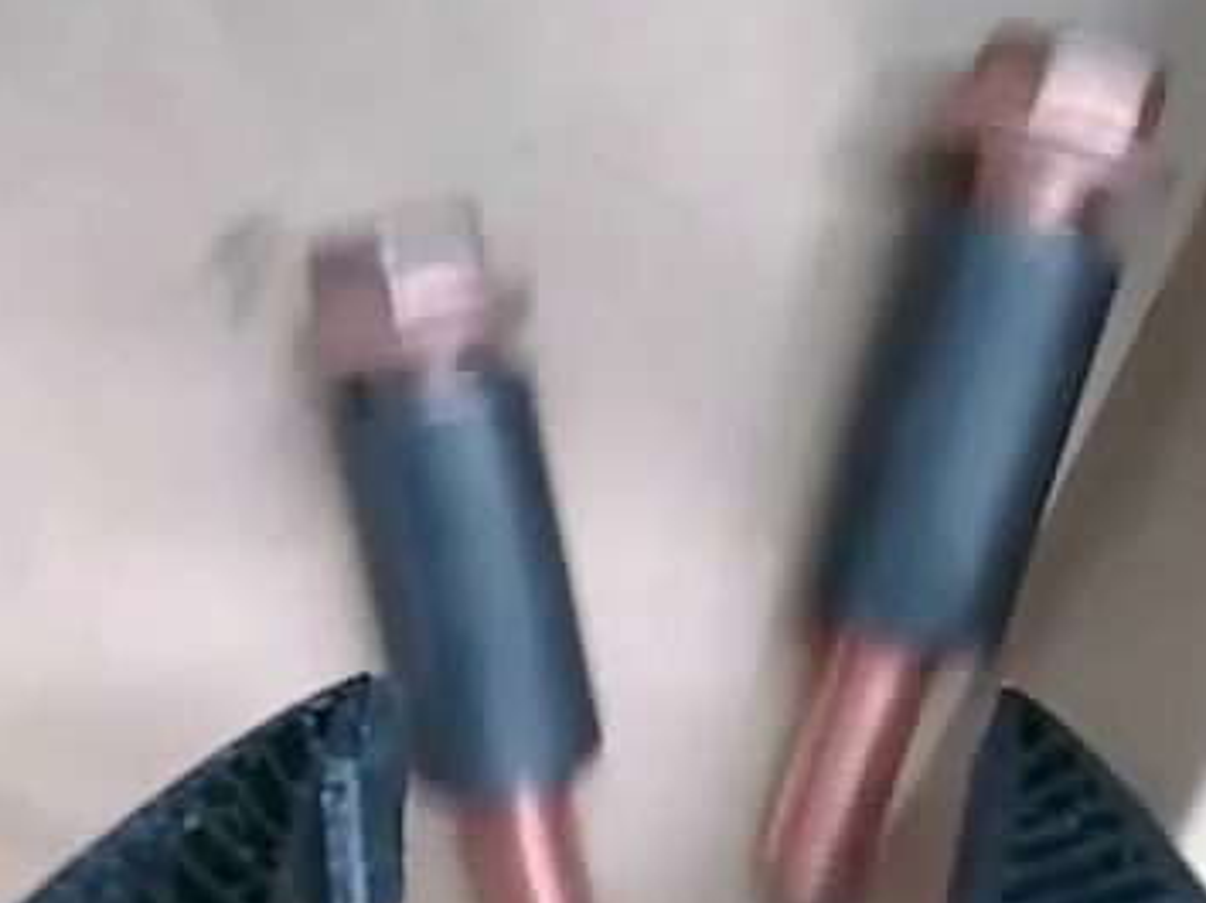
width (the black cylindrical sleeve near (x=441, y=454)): 1.8 centimeters
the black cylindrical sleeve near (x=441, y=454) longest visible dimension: 3.9 centimeters
